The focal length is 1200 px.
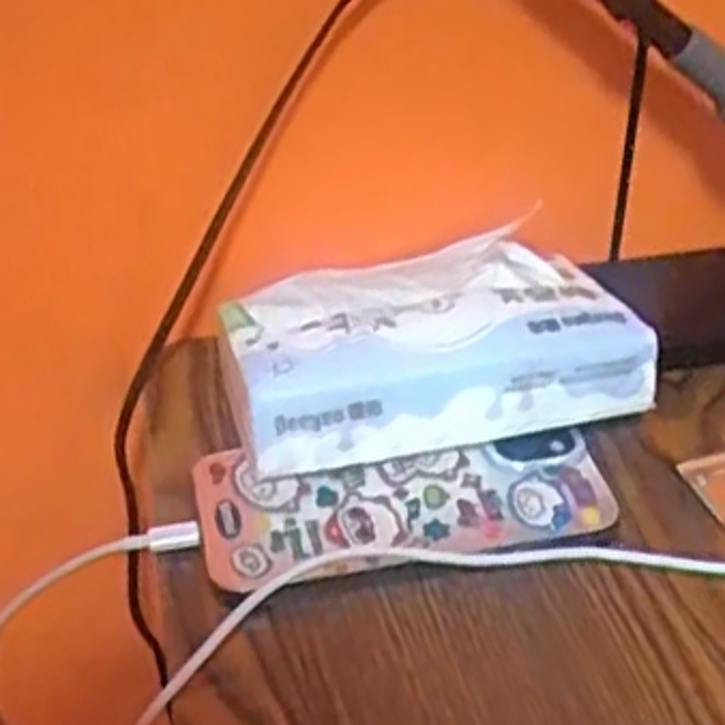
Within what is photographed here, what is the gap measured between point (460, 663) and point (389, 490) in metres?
0.070

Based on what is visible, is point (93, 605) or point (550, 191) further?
point (93, 605)

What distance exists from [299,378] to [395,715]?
4.53 inches

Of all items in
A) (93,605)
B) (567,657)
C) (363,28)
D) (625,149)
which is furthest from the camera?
(93,605)

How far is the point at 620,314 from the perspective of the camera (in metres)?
0.427

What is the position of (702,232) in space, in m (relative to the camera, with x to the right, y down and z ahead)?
(0.146, -0.056, 0.517)

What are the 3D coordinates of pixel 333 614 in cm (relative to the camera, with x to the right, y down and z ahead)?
(-0.9, 8.2, 38.6)

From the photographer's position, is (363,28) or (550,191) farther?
(550,191)

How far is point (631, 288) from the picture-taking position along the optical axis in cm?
50.8

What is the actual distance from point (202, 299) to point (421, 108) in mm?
113

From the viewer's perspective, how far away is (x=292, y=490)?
0.417m

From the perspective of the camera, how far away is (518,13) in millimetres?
431

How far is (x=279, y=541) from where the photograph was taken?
0.401 m

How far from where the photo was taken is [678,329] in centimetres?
48.7

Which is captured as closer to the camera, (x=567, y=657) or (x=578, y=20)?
(x=567, y=657)

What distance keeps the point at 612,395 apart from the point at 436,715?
0.135 metres

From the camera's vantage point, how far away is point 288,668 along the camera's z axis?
14.60 inches

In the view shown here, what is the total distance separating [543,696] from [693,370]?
0.555 ft

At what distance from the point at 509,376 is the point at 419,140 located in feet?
0.341

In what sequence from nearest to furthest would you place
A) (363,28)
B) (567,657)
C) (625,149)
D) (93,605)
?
1. (567,657)
2. (363,28)
3. (625,149)
4. (93,605)

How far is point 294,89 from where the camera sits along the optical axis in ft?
1.419

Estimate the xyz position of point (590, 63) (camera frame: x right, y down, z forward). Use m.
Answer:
(0.086, -0.113, 0.455)

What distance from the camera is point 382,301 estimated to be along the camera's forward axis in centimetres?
43.5
